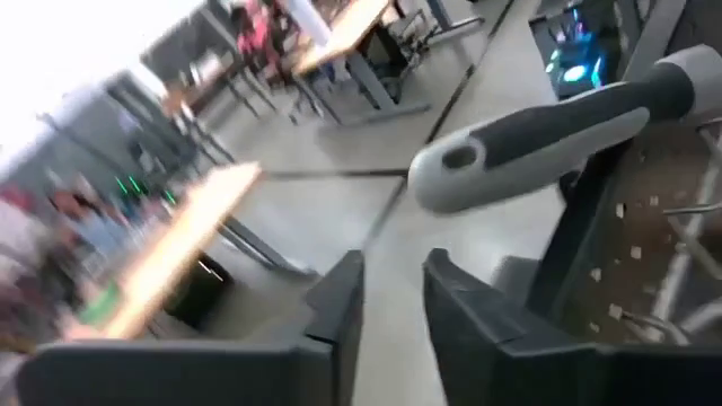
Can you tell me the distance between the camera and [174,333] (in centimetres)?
280.3

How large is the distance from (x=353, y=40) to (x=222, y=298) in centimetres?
211.9

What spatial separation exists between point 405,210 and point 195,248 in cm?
117.2

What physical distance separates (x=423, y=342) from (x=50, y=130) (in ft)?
12.30

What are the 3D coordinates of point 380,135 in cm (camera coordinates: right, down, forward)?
(14.3, -57.4, 299.6)

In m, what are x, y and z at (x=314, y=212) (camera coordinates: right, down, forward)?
(-0.379, 0.051, 2.827)

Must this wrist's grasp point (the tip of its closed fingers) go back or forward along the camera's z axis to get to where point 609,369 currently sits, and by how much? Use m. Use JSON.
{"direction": "back", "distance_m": 0.072}

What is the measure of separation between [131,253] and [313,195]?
135.8 centimetres

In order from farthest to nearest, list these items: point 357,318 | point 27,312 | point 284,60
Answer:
point 284,60, point 27,312, point 357,318

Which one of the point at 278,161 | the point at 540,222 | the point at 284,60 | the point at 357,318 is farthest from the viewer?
the point at 278,161

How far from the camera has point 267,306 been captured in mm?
2393

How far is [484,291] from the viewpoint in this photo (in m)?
0.08

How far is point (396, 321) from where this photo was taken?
1.70 meters

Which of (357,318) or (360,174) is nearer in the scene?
(357,318)

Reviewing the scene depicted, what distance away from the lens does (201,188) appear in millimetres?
2517

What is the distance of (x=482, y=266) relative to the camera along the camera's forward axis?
63.50 inches

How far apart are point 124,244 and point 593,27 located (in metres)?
3.26

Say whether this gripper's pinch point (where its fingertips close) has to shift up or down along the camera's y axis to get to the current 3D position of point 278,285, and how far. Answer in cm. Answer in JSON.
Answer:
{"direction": "down", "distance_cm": 52.4}

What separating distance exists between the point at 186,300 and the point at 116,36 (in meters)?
2.84

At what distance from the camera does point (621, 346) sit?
3.7 cm

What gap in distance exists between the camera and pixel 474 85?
2642 mm

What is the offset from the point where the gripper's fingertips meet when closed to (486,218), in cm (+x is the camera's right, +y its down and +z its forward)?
(59.0, 4.1, 166.5)

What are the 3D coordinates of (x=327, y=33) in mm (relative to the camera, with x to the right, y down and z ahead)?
(-266, -1293, 2723)

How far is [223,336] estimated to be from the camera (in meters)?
2.46

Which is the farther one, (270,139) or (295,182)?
(270,139)

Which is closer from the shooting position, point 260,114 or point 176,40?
point 176,40

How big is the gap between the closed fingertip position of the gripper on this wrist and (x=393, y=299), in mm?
1753
